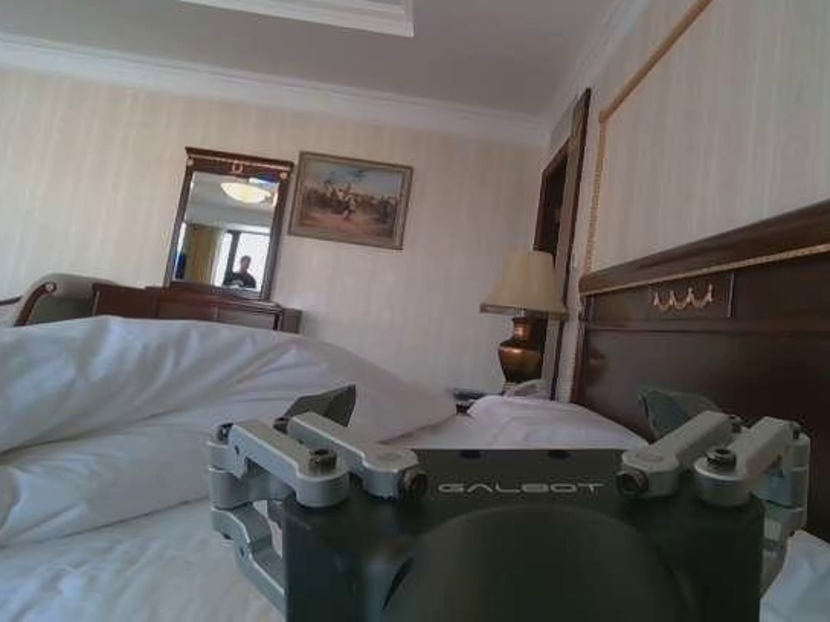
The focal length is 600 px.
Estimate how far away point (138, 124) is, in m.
4.134
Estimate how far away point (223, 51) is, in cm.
387.2
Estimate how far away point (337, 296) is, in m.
4.112
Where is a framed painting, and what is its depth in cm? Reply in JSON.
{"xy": [350, 201], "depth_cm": 417.9}
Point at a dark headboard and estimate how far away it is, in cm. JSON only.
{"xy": [818, 316], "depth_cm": 98.3}
